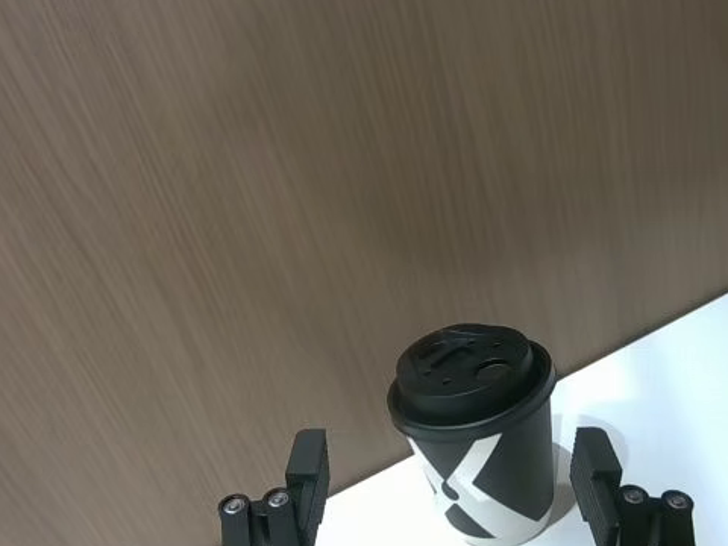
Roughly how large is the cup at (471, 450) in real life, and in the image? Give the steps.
Physical size ~ 12.3 cm
Edges: (471, 323), (471, 543)
Size in pixels = 543 - 323 = 220 px
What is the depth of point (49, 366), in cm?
32.0
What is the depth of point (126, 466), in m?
0.354
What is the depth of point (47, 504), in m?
0.341
